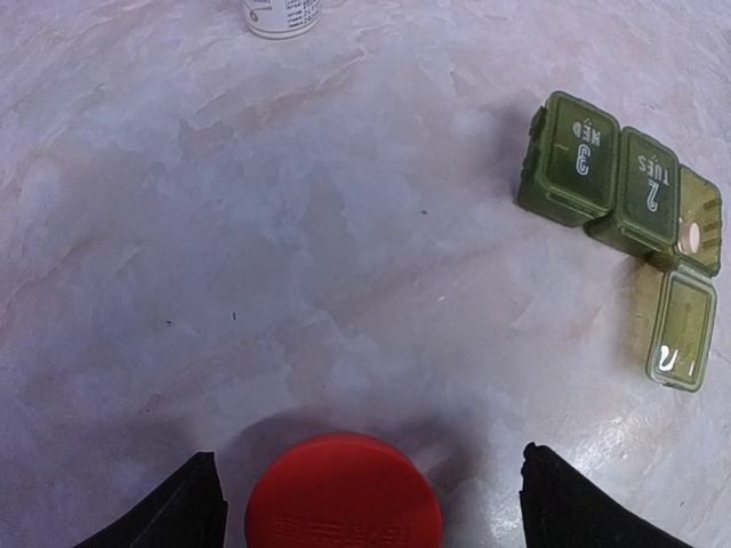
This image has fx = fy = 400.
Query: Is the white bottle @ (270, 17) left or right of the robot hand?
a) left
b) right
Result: a) left
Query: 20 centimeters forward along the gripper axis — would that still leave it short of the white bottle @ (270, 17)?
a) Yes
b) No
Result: b) No
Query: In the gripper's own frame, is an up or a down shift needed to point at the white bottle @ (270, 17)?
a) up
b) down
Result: a) up
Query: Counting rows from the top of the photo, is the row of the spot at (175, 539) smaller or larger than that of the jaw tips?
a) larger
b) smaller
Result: a) larger
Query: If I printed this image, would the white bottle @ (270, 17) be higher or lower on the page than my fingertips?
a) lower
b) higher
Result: b) higher
